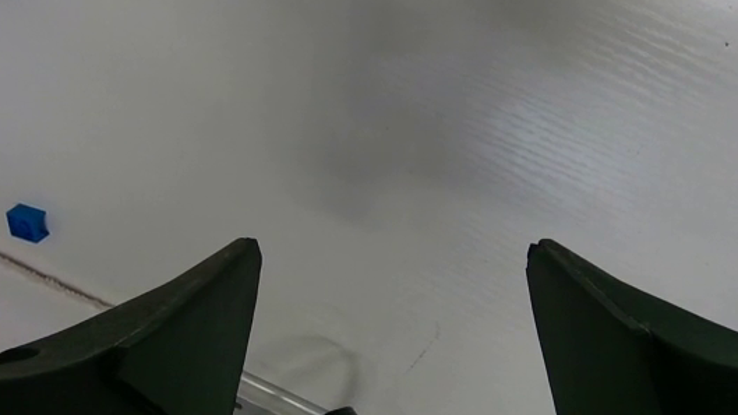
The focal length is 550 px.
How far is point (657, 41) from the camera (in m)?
0.180
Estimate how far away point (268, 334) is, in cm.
29.2
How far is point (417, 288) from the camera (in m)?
0.254
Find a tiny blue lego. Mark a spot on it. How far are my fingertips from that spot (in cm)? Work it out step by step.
Where the fingertips would meet: at (391, 250), depth ≈ 14.9 cm
Tiny blue lego: at (24, 218), depth ≈ 28.3 cm
Ahead = object depth - fingertip depth = 28.3 - 14.9 = 13.4 cm
Right of the fingertips ≈ -19.4 cm
Down from the fingertips ≈ 0.4 cm
Distance = √(ahead² + right² + down²) = √(13.4² + (-19.4)² + 0.4²) = 23.6 cm
